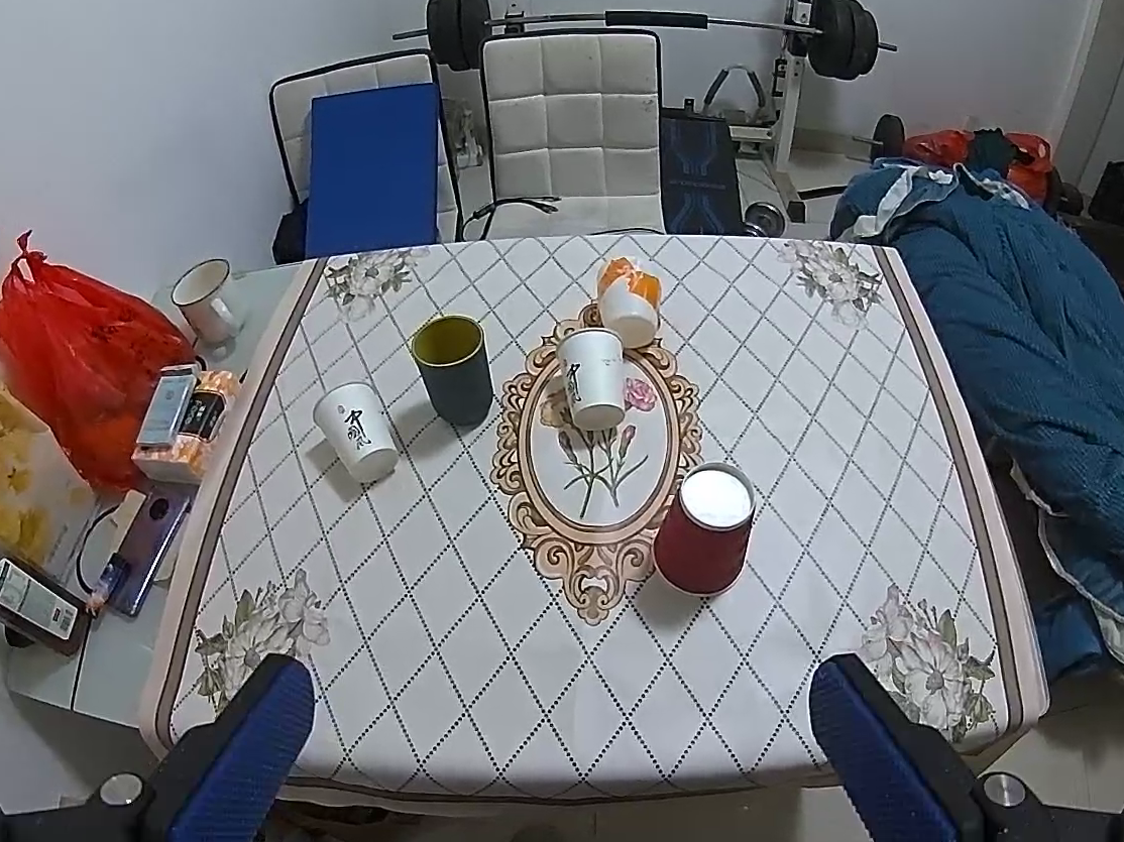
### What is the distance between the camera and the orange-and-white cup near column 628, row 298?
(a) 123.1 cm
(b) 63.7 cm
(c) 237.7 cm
b

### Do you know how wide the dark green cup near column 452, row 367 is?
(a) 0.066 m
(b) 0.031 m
a

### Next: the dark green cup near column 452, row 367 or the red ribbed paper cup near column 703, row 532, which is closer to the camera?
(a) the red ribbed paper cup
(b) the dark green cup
a

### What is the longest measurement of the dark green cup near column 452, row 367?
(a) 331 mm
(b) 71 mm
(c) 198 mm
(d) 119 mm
d

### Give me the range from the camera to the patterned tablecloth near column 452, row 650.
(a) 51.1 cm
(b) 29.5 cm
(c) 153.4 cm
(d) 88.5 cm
a

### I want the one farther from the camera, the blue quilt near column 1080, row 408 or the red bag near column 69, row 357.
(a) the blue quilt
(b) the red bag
a

